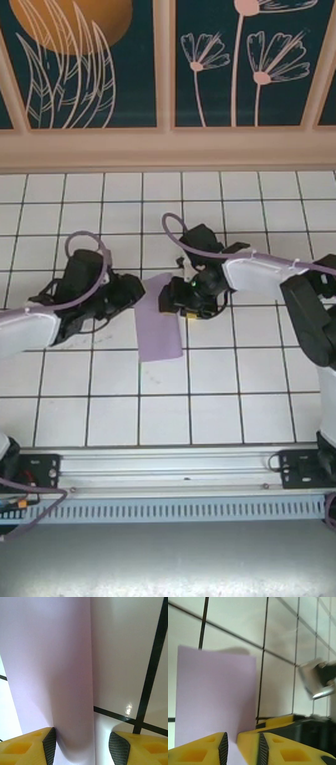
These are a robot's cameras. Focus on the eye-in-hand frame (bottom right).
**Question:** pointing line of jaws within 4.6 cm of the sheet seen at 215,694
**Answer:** yes

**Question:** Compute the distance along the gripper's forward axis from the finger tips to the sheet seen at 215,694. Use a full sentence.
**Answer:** Counting only the direction the gripper points, the sheet seen at 215,694 is ahead of the jaw tips by 7.3 cm.

